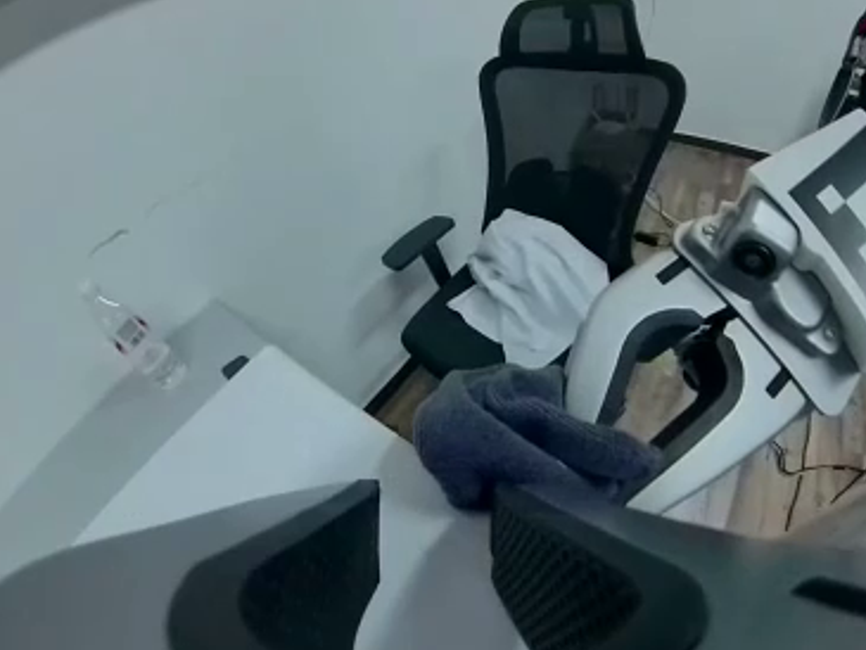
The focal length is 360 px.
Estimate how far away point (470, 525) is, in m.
0.118
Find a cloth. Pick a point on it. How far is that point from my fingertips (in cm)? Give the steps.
Where the fingertips would meet: at (459, 484), depth ≈ 11.0 cm
Cloth: at (520, 425), depth ≈ 11.9 cm
Forward = object depth - fingertip depth = 11.9 - 11.0 = 0.9 cm
Right of the fingertips ≈ 2.2 cm
Down from the fingertips ≈ -1.7 cm
Distance = sqrt(forward^2 + right^2 + down^2) = sqrt(0.9^2 + 2.2^2 + (-1.7)^2) = 2.9 cm
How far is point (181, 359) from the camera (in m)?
0.590
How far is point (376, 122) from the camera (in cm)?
86.2
